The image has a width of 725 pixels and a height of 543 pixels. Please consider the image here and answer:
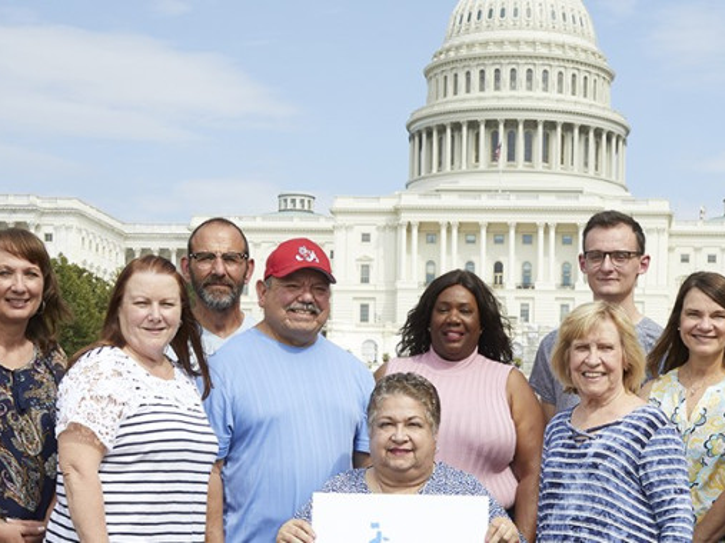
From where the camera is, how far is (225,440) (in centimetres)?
619

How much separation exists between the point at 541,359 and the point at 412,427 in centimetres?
227

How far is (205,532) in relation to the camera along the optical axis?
19.6 ft

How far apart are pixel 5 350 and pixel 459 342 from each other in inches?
86.3

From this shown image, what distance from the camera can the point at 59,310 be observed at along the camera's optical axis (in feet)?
22.7

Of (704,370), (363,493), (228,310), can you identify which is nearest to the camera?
(363,493)

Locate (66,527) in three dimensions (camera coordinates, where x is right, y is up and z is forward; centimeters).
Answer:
(-126, -109, 582)

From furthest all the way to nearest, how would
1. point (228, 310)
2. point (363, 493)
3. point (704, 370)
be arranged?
point (228, 310)
point (704, 370)
point (363, 493)

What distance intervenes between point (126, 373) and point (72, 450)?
0.40m

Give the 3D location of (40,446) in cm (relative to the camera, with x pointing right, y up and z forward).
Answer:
(-148, -81, 631)

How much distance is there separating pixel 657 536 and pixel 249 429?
74.9 inches

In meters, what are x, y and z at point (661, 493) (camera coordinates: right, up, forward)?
(1.24, -0.92, 5.48)

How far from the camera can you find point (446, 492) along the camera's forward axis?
544cm

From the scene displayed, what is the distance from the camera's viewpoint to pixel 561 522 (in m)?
5.65

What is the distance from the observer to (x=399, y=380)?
18.1 ft

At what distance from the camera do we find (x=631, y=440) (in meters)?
5.54

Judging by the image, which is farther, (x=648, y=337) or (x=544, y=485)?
(x=648, y=337)

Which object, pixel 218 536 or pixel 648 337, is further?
pixel 648 337

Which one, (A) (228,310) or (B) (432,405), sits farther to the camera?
(A) (228,310)

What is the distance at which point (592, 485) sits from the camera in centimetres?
558

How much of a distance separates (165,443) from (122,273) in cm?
79

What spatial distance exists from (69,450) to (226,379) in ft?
2.99

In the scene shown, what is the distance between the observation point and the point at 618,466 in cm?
553
